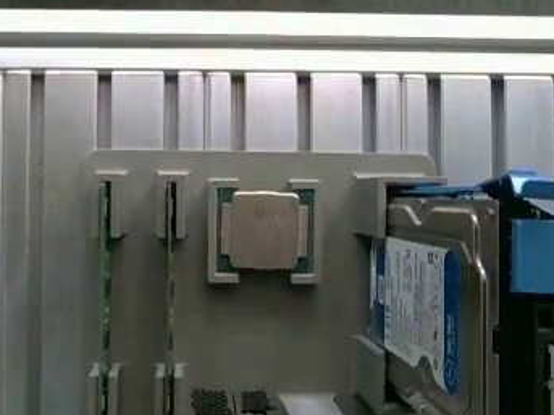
- what is distance of the spot at (293, 323) to the camera
Tell me briefly.
- 38.0 cm from the camera.
- Estimate depth: the spot at (170, 128). Tell me briefly.
- Looks like 37.7 cm.
- depth from camera for the spot at (448, 49)
Answer in a sentence.
- It's roughly 40.4 cm from the lens.
- What's the camera's distance to the spot at (7, 75)? Tell me briefly.
- 35.9 cm or so.
- Can you tell how far the spot at (356, 207) is from the camera? Answer in a sentence.
- The camera is 38.3 cm from the spot at (356, 207).
- How much is the distance from the spot at (356, 207) to the spot at (472, 142)? Tell me briefly.
- Approximately 8.5 cm.
